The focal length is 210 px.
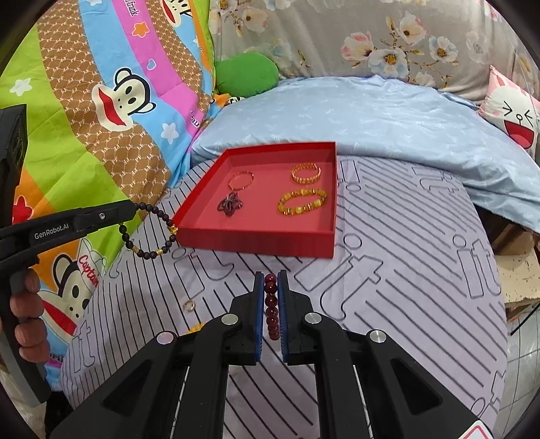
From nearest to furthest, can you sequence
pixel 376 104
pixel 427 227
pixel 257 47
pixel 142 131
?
pixel 427 227 < pixel 142 131 < pixel 376 104 < pixel 257 47

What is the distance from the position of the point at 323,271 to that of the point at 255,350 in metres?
0.191

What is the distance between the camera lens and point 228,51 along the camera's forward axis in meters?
0.831

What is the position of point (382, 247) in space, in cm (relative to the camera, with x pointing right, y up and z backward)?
(14.6, -2.6, -24.6)

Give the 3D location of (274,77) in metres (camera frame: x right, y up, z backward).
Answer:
(0.019, 0.798, -0.910)

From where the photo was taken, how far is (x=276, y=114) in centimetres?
58.1

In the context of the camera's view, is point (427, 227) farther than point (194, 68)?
No

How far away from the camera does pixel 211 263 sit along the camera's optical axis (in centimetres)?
28.9

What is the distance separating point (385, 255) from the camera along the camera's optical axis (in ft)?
0.777

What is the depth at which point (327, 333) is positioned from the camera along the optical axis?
6.8cm

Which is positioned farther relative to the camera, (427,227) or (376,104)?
(376,104)

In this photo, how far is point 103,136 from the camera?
33.9cm

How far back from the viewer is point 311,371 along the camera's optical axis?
169mm

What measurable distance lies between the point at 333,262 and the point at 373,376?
0.666 ft

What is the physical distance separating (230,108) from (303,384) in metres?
0.920

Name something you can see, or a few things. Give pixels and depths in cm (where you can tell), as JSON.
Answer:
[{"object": "small ring", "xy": [189, 305]}, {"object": "dark red bead bracelet", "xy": [270, 312]}, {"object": "red tray", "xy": [256, 238], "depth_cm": 25.3}]

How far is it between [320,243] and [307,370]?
0.459ft

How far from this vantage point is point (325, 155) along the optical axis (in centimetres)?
39.4
